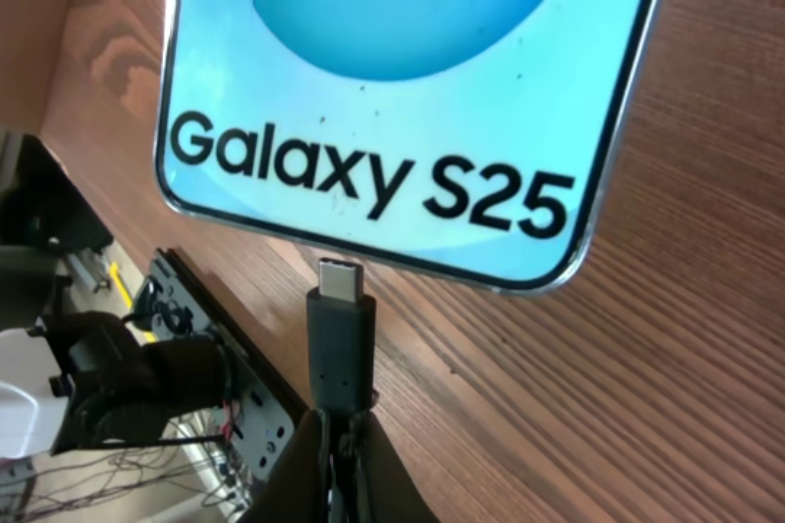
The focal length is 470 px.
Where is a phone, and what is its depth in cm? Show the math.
Location: (390, 130)
Endpoints: (156, 146), (617, 146)
Size in pixels = 617 - 156 = 461 px
Physical size ≈ 7.0 cm
Distance = focal length × physical size / size in pixels = 470 × 7.0 / 461 = 7.1 cm
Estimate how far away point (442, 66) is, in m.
0.06
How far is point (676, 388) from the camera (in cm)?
23.0
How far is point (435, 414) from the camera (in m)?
0.31
